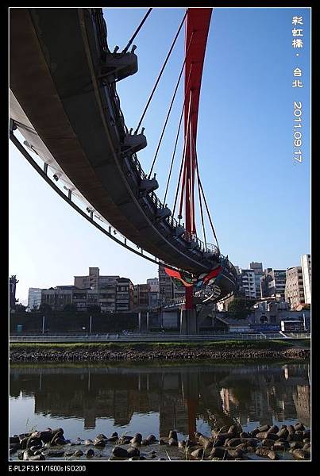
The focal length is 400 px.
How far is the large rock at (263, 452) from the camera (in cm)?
945.3
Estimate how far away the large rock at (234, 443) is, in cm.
1009.8
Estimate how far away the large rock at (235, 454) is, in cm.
925.8
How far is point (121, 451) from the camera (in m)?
9.586
